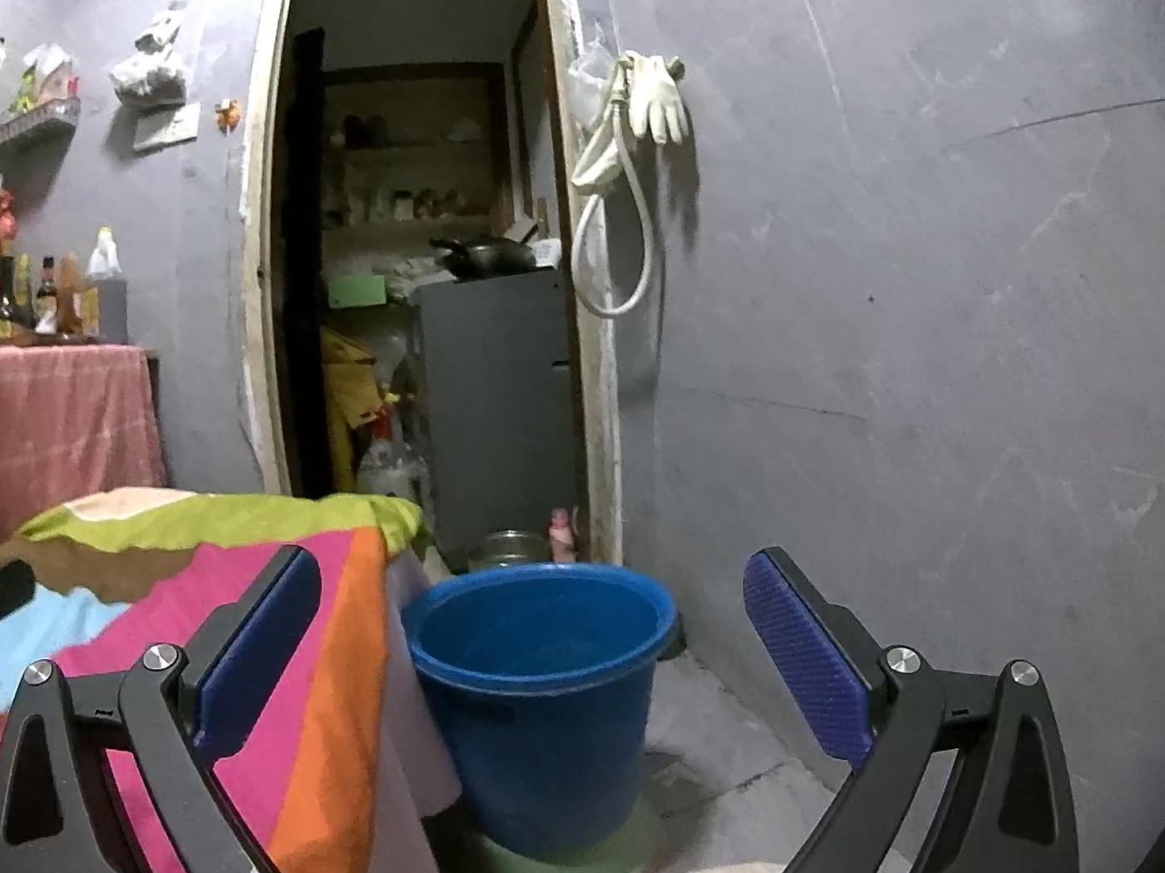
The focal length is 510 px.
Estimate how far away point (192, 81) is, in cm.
78.1
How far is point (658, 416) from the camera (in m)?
1.075
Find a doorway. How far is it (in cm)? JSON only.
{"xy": [390, 136], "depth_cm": 208.8}
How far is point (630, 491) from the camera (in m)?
1.101
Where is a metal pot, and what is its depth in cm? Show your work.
Pixel: (477, 259)
Opposite edges: (443, 259), (533, 256)
Span in pixels = √((533 − 443)² + (259 − 256)²) = 90 px
Real span ≈ 29.1 cm
Distance = focal length × real span ÷ span in pixels = 510 × 29.1 ÷ 90 = 164.9 cm
